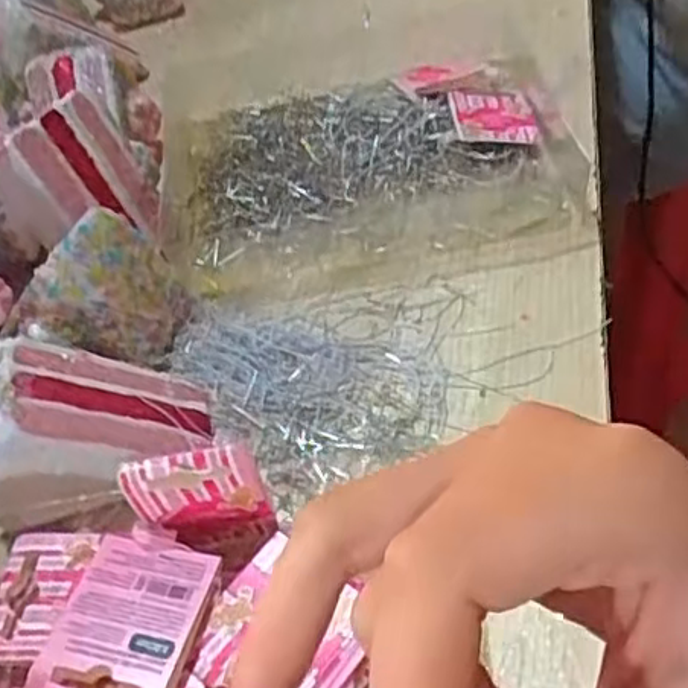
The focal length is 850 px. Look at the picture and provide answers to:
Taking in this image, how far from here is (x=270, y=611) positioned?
0.17 meters

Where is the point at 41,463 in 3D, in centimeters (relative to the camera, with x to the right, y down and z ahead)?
(-11.1, 4.4, 32.3)

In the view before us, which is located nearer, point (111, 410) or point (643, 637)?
point (643, 637)

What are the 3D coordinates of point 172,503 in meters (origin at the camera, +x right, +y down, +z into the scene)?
(-0.060, 0.056, 0.307)

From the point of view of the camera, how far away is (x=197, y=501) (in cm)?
30.8

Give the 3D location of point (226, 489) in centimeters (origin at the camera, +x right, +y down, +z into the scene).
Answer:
(-4.1, 5.1, 30.3)

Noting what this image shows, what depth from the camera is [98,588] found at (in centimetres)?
29.7

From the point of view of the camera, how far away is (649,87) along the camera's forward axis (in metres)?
0.71

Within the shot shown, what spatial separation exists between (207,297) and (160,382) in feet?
0.22

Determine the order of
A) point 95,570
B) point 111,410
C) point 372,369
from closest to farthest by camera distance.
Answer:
point 95,570
point 111,410
point 372,369

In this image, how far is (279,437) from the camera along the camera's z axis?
1.189ft

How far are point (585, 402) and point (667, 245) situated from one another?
23.52 inches

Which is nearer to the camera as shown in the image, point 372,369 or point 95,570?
point 95,570

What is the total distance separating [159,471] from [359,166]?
228mm

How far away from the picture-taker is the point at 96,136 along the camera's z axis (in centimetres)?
41.4

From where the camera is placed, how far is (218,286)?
16.67 inches

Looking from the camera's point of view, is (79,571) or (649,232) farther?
(649,232)

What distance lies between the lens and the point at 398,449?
35.2cm

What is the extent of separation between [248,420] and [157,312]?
0.07 meters

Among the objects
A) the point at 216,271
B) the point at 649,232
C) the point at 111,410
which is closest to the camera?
the point at 111,410

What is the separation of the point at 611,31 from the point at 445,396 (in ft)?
1.35

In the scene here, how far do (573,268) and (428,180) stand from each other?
94mm

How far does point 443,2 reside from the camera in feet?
2.04
